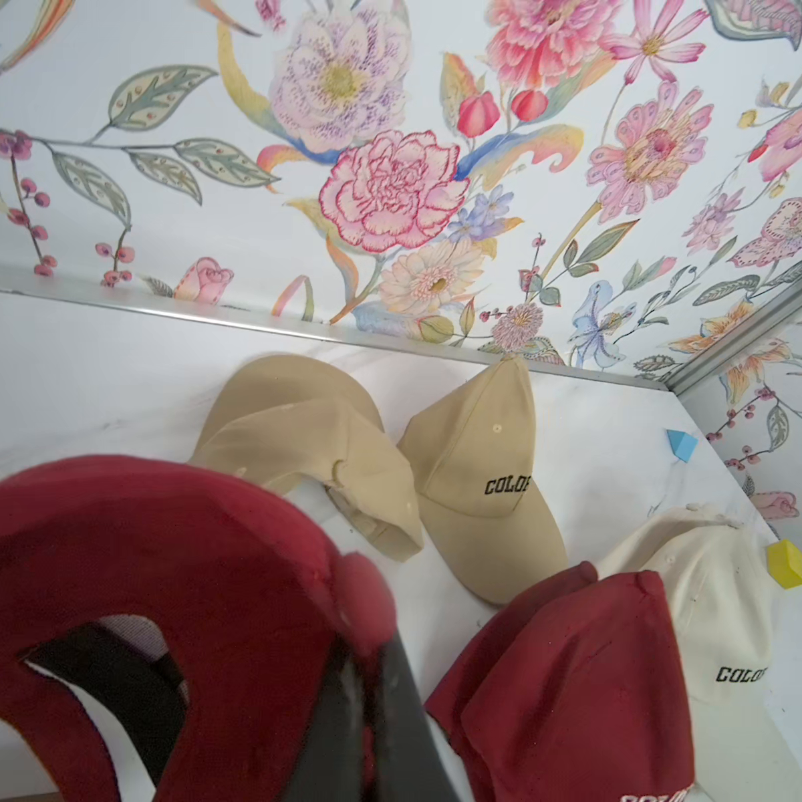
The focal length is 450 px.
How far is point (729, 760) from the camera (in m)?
0.379
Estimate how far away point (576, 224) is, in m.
0.565
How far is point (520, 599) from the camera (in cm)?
33.4
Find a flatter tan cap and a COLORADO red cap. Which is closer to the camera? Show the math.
Flatter tan cap: at (294, 419), depth ≈ 30.7 cm
COLORADO red cap: at (575, 714), depth ≈ 27.8 cm
Depths: 27.8 < 30.7
Closer: COLORADO red cap
